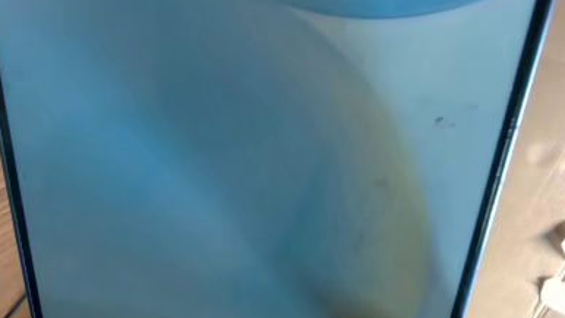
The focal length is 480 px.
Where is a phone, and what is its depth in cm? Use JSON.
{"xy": [258, 94], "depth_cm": 6.9}
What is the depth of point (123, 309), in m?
0.085
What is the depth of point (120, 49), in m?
0.067
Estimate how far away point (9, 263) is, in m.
0.418
